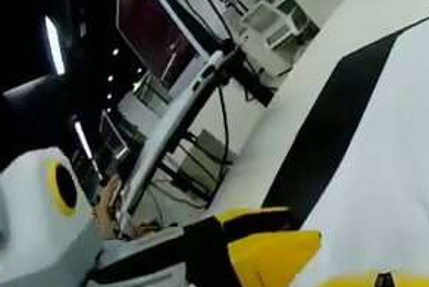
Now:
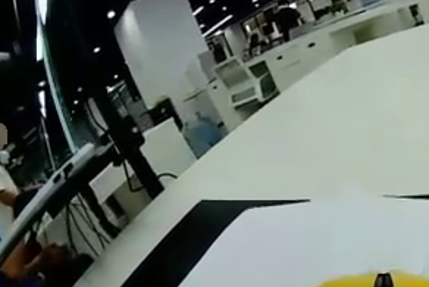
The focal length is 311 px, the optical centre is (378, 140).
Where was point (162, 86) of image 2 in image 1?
hidden
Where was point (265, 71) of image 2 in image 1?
[293, 6]
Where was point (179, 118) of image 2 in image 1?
hidden
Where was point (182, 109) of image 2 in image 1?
hidden
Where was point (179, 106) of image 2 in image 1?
hidden
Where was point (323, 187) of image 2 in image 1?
out of view
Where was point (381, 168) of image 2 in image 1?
out of view
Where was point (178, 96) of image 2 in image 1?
hidden
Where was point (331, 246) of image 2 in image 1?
out of view
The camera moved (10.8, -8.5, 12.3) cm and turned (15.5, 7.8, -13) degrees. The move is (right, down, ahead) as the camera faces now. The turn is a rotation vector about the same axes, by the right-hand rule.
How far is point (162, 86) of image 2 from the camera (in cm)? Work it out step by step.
Same point in image 1: hidden, so can't triangulate
Depth by eye: about 361.2 cm
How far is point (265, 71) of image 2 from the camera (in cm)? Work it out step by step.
Same point in image 1: (293, 6)
Lens distortion: too large to triangulate
Depth by eye: about 298.1 cm
